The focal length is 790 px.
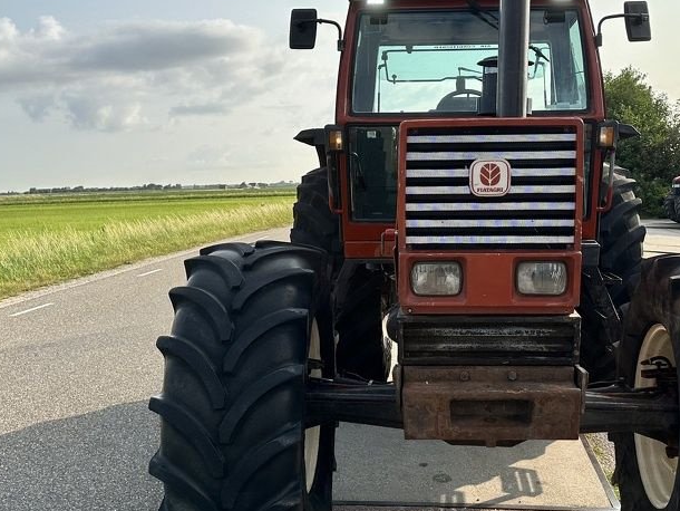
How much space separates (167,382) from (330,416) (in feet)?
1.89

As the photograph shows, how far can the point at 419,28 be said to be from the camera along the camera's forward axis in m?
4.47

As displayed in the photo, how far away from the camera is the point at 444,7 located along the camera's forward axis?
4.42m

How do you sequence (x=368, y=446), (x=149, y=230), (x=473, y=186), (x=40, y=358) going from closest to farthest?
(x=473, y=186), (x=368, y=446), (x=40, y=358), (x=149, y=230)

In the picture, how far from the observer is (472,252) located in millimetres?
2563

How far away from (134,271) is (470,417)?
12887mm

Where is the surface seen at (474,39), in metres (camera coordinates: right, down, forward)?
(0.76, -1.22, 4.44)

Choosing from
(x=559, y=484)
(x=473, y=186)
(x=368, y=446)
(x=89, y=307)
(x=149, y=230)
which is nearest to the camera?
(x=473, y=186)

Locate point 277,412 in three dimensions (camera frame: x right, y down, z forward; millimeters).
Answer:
(-207, 522, 2637)

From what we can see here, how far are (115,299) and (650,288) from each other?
9092mm

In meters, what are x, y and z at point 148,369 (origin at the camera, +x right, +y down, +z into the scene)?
(-1.57, 0.95, 6.67)

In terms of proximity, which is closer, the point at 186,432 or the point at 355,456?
the point at 186,432

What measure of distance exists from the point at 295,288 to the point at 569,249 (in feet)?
3.17

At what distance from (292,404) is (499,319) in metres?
0.75

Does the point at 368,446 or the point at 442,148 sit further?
the point at 368,446

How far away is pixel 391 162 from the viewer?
4218 mm

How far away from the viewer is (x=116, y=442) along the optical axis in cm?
480

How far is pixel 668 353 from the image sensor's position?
9.60 ft

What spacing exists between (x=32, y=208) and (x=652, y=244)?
195 ft

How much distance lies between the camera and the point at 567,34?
430 cm

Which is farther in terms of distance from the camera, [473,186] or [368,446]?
[368,446]

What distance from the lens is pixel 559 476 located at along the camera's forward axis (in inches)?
155

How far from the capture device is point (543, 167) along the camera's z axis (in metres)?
2.55
